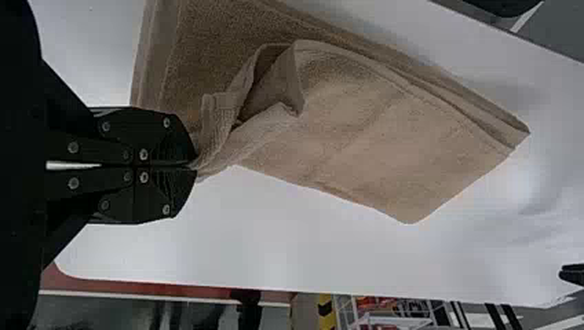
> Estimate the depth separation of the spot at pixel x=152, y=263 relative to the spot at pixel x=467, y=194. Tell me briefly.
Approximately 93 millimetres.
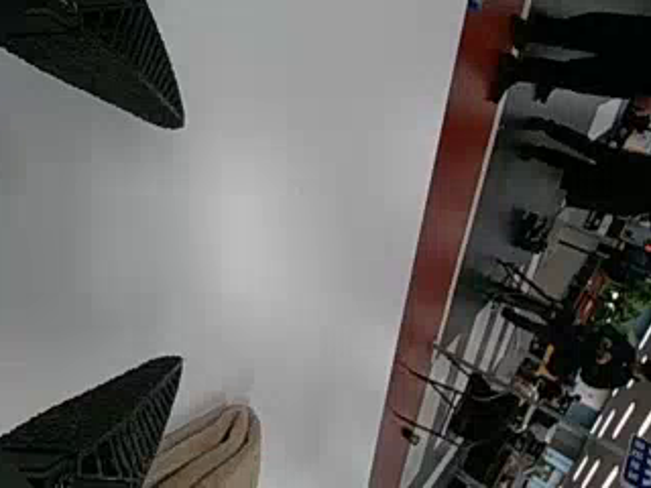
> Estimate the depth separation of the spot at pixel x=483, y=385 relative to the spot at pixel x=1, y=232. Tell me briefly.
Approximately 3127 millimetres.
